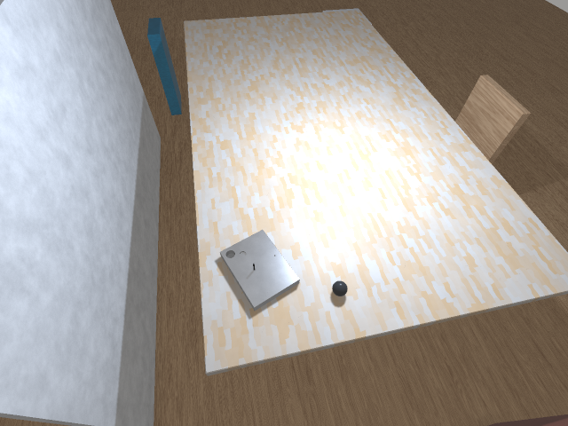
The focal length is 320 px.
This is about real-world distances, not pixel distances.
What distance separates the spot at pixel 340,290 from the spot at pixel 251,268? 23.9 centimetres
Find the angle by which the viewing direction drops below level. 53°
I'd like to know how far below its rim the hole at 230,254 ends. 1.8 centimetres
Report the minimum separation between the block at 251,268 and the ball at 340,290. 8.6 centimetres
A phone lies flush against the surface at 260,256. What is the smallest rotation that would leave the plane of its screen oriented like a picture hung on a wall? 90°
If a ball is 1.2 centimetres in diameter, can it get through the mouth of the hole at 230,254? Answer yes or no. yes
